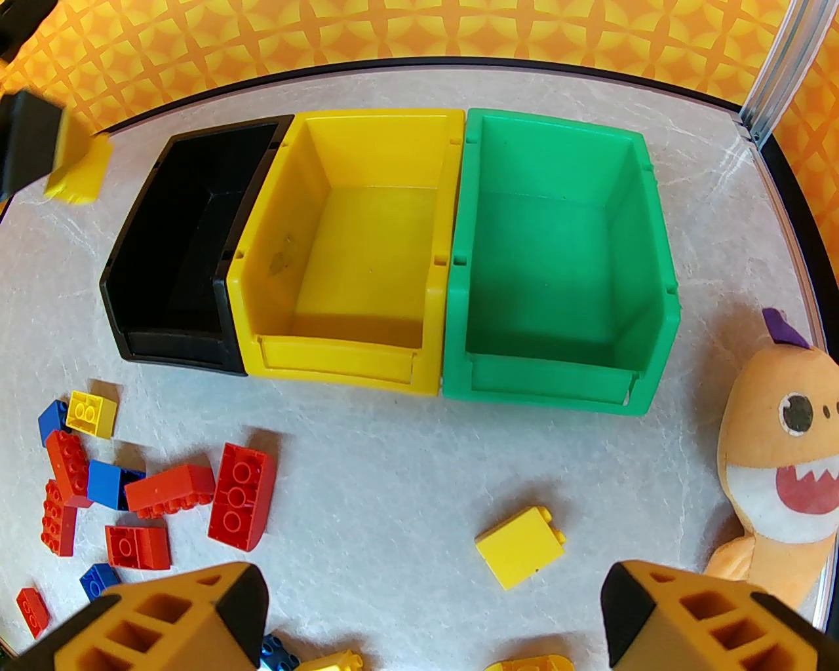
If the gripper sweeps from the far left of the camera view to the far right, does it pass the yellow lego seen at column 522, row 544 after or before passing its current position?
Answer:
after
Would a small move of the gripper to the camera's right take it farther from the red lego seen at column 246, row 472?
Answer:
yes
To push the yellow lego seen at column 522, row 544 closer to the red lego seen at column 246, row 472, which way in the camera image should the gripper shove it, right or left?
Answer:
left
